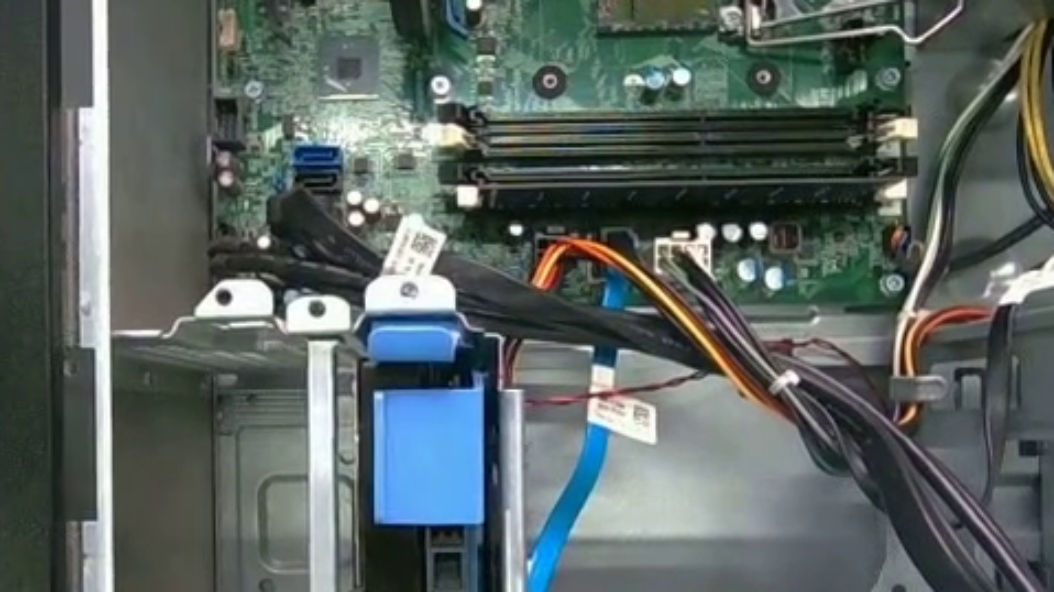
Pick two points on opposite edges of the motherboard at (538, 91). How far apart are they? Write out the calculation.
True span: about 24.6 cm
Endpoints: (214, 91), (907, 91)
Span in pixels = 907 - 214 = 693 px
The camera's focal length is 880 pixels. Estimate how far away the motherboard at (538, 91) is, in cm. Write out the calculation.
Depth = focal length * true span / span in pixels = 880 * 24.6 / 693 = 31.2 cm
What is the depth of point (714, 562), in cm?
32.4
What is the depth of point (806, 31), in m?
0.30
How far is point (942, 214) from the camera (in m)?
0.30
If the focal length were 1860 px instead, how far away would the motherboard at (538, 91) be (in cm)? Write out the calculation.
Depth = focal length * true span / span in pixels = 1860 * 24.6 / 693 = 66.0 cm
